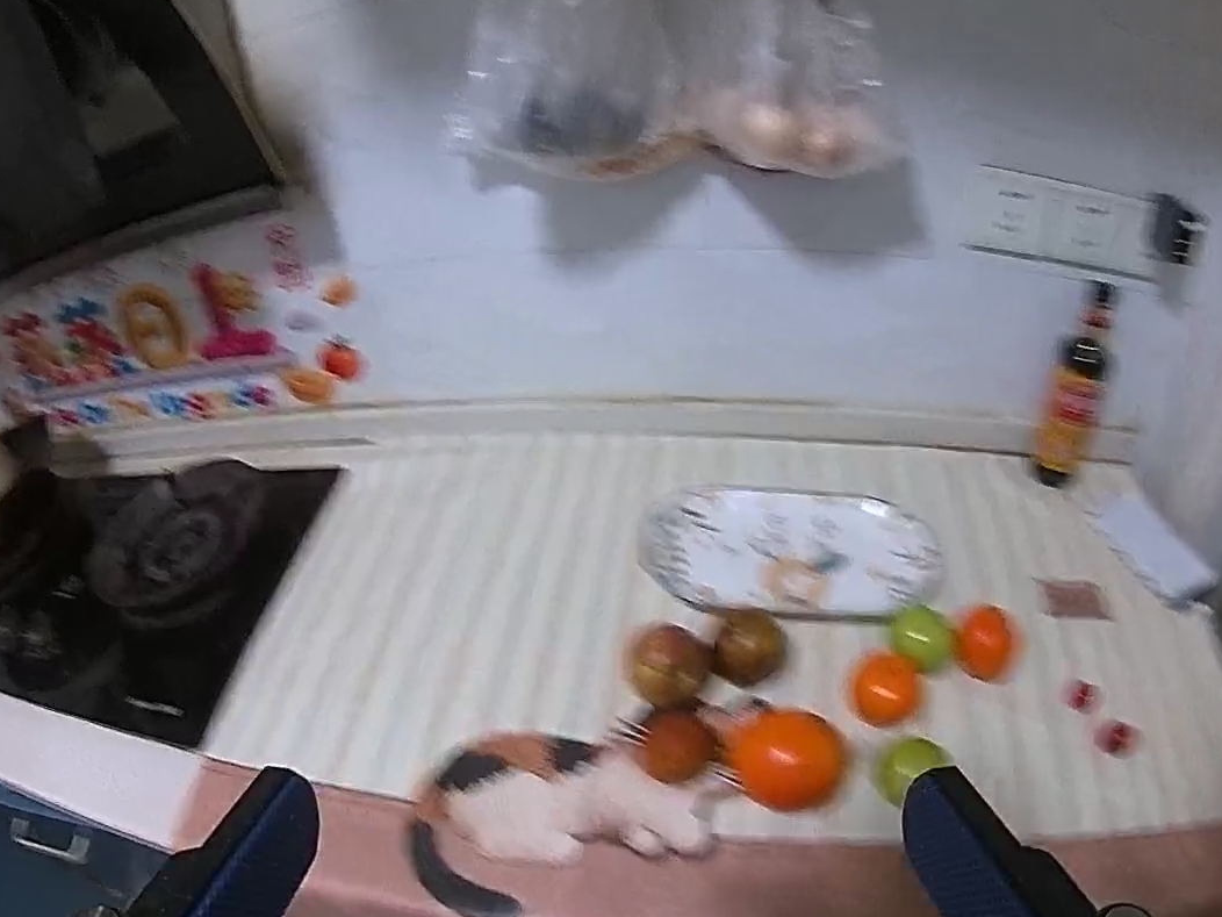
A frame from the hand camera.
The left gripper takes the plate at <716, 546> and the right gripper takes the large orange at <786, 757>, both held across their width. Which gripper is opened further, left arm or right arm?

left arm

If I'm setting the large orange at <786, 757> down, will it need more room than the plate at <716, 546>?

no

